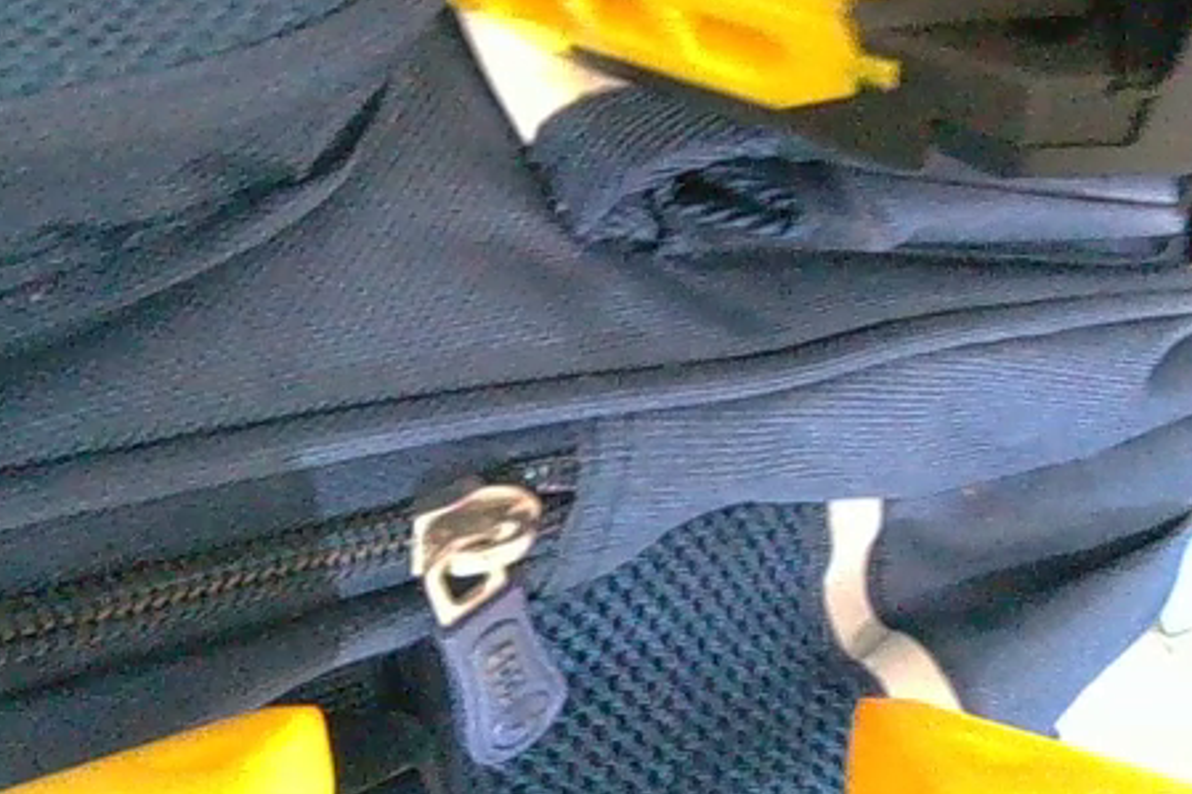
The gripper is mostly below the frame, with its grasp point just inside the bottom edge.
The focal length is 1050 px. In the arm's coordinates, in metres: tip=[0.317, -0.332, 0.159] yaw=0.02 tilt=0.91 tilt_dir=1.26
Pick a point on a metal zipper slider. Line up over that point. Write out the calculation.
Metal zipper slider: pixel (471, 635)
Going straight down, the gripper lands at: (449, 774)
Offset right in the image ≈ -0.005 m (measured in the arm's xy plane; from this camera angle, the point appears right of the landing spot)
Offset up in the image ≈ 0.013 m
Image right, in the arm's axes = (cos(yaw), sin(yaw)) = (cos(0.02), sin(0.02)) = (1.000, 0.020)
Image up, in the arm's axes = (-sin(yaw), cos(yaw)) = (-0.020, 1.000)
Move = offset right × image right + offset up × image up = -0.005 × (1.000, 0.020) + 0.013 × (-0.020, 1.000) = (-0.005, 0.013) m
Target = tip + move = (0.317, -0.332) + (-0.005, 0.013) = (0.312, -0.319) m
Distance to move = √((-0.005)² + 0.013²) = 0.014 m
Lined up already (within 0.02 m)? 0.014 < 0.02, so yes
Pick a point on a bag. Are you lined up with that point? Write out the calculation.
Bag: pixel (118, 144)
Going straight down, the gripper lands at: (449, 774)
Offset right in the image ≈ -0.046 m
Offset up in the image ≈ 0.044 m
Image right, in the arm's axes = (cos(yaw), sin(yaw)) = (cos(0.02), sin(0.02)) = (1.000, 0.020)
Image up, in the arm's axes = (-sin(yaw), cos(yaw)) = (-0.020, 1.000)
Move = offset right × image right + offset up × image up = -0.046 × (1.000, 0.020) + 0.044 × (-0.020, 1.000) = (-0.047, 0.043) m
Target = tip + move = (0.317, -0.332) + (-0.047, 0.043) = (0.270, -0.289) m
Distance to move = √((-0.047)² + 0.043²) = 0.064 m
Lined up (within 0.02 m)? 0.064 ≥ 0.02, so no
